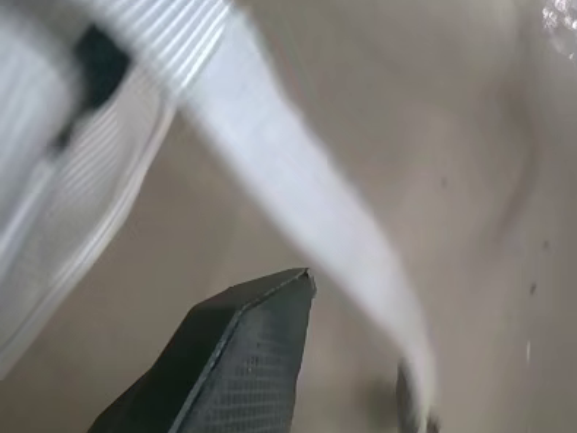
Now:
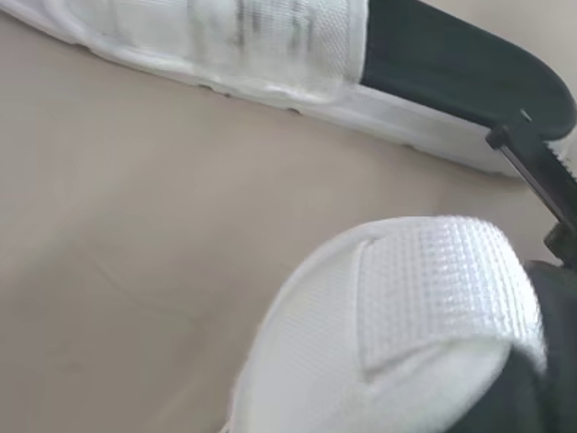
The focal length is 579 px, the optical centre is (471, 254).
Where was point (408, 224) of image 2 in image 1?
moved
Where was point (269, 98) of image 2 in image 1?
out of view
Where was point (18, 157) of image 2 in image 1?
out of view
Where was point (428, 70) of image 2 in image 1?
out of view
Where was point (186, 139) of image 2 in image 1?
out of view
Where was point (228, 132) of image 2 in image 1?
out of view
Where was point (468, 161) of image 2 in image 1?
out of view
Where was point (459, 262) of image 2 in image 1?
moved
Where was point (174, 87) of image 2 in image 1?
out of view
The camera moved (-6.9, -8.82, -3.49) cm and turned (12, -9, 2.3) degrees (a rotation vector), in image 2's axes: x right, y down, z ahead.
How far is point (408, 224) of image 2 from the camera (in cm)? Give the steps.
Same point in image 1: it moved, so can't triangulate
Depth ≈ 7.1 cm
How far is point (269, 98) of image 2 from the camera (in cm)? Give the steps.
Same point in image 1: out of view, so can't triangulate
Depth ≈ 21.8 cm
